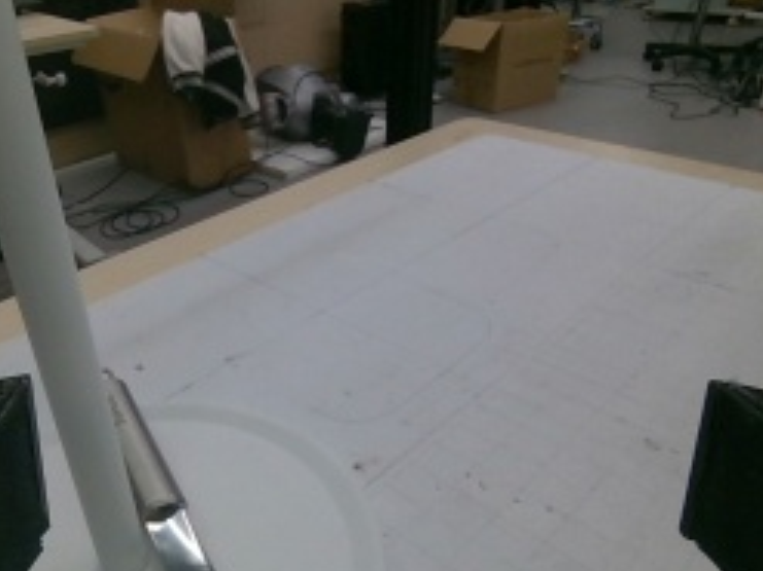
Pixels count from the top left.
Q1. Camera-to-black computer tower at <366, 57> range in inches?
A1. 117 inches

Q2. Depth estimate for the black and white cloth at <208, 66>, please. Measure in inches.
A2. 81 inches

